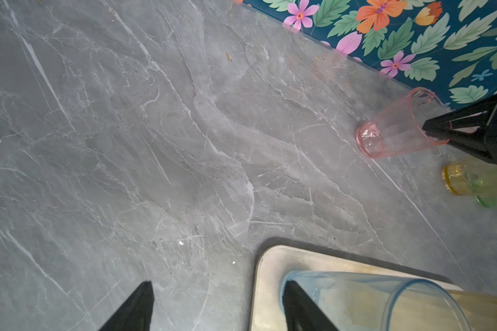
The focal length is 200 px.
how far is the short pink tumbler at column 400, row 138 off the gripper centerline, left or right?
276 millimeters to the right.
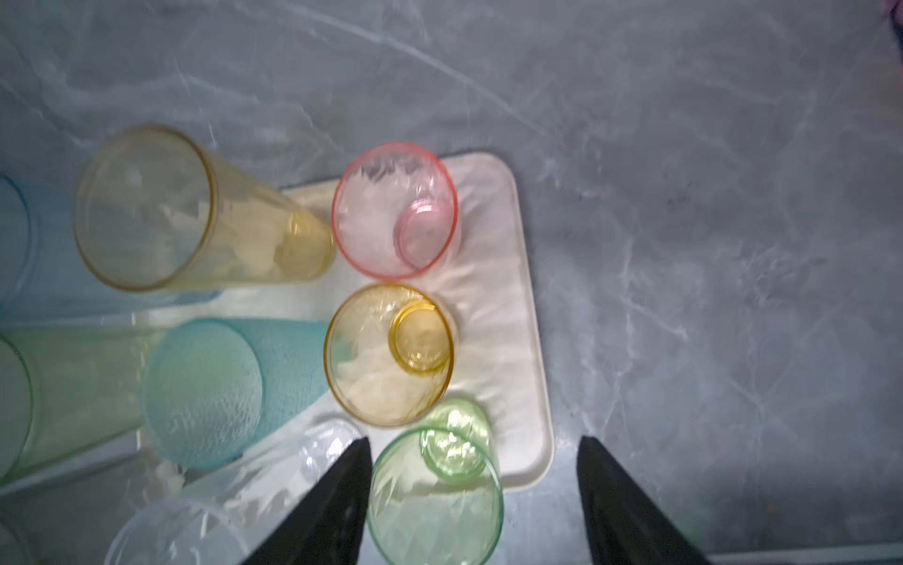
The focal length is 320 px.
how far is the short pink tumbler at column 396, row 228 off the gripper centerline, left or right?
67 millimeters to the left.
